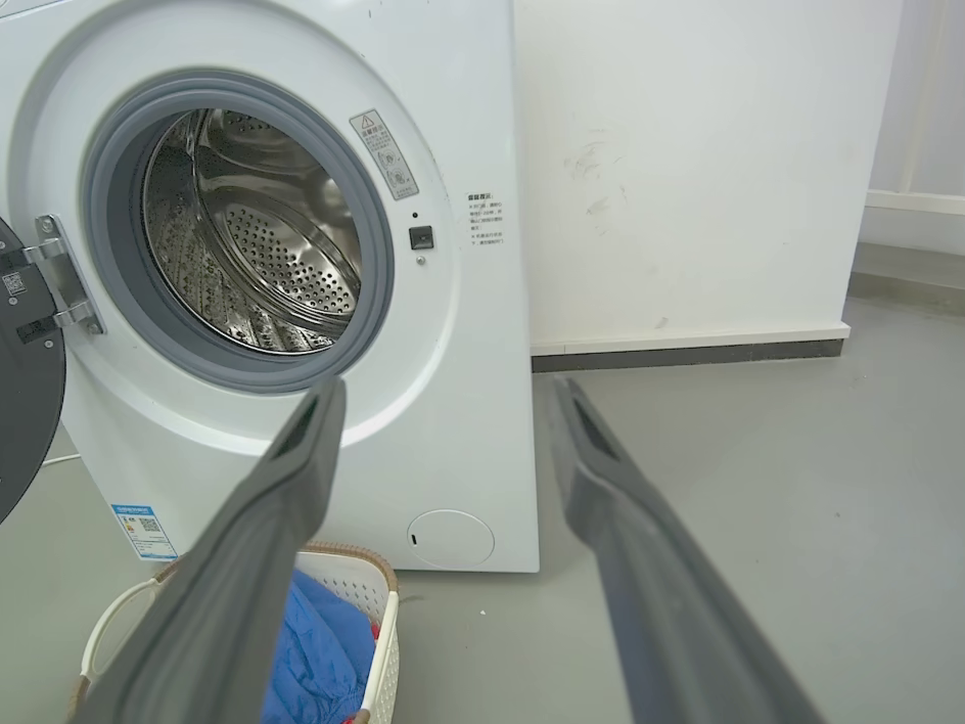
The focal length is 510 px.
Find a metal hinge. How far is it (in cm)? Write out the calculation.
Location: (51, 257)
Opposite edges: (35, 224), (77, 324)
Apparent size = √((77 − 35)² + (324 − 224)²) = 108 px
Actual size ≈ 11.5 cm
Depth = focal length × actual size / apparent size = 510 × 11.5 / 108 = 54.3 cm
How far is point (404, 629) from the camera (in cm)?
64.6
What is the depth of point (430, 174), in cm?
45.6
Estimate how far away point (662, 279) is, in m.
1.042
